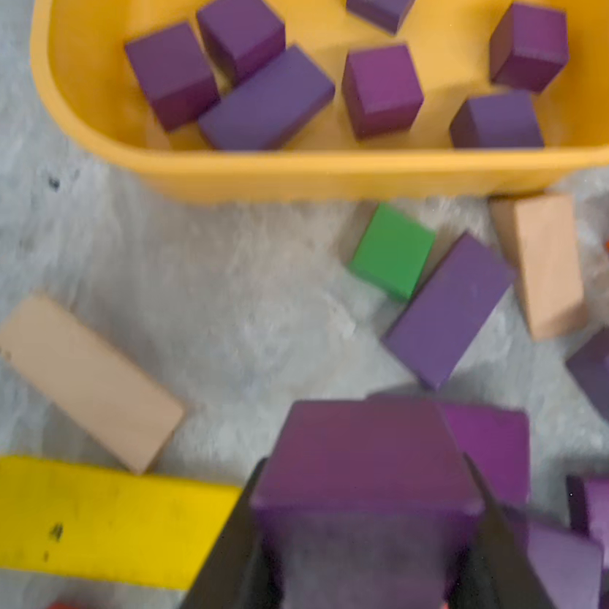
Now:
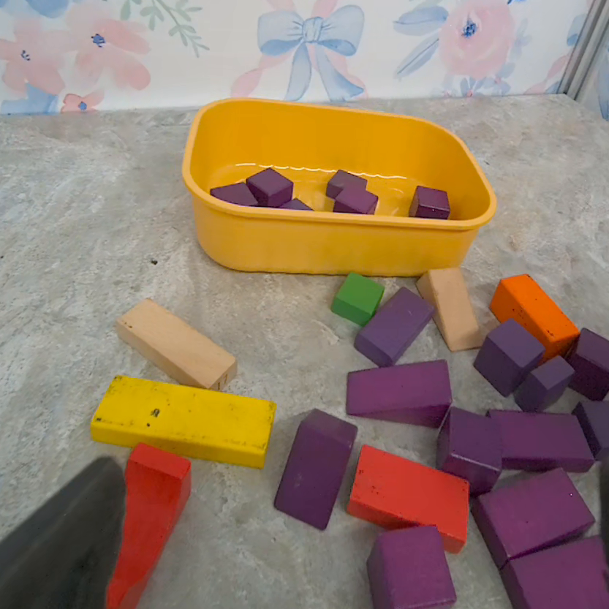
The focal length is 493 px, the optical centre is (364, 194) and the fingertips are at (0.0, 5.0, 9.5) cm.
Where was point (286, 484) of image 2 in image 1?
out of view
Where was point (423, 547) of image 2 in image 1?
out of view
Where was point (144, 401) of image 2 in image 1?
[38, 510]
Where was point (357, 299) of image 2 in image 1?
[388, 274]
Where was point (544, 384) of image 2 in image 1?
out of view
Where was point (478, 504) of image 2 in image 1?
out of view
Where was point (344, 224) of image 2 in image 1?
[362, 171]
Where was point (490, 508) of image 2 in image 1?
out of view
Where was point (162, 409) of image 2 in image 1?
[67, 523]
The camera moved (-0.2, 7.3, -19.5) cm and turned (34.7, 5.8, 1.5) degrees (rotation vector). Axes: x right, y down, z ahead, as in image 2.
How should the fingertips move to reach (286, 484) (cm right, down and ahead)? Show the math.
In image 1: out of view, so can't triangulate
Depth by eye ≈ 24.8 cm
Right of the camera ≈ -3.9 cm
Down from the camera ≈ 13.7 cm
Offset = (right, down, depth) - fingertips = (-3.9, 13.7, 24.8) - (0.0, 5.0, 9.5) = (-3.9, 8.7, 15.3) cm
If I closed now, would that point be between the fingertips? no
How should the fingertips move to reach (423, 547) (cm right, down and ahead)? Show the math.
In image 1: out of view, so can't triangulate
Depth by eye ≈ 22.1 cm
Right of the camera ≈ 2.7 cm
Down from the camera ≈ 14.9 cm
Offset = (right, down, depth) - fingertips = (2.7, 14.9, 22.1) - (0.0, 5.0, 9.5) = (2.7, 9.9, 12.6) cm
If I closed now, would that point be between the fingertips? no
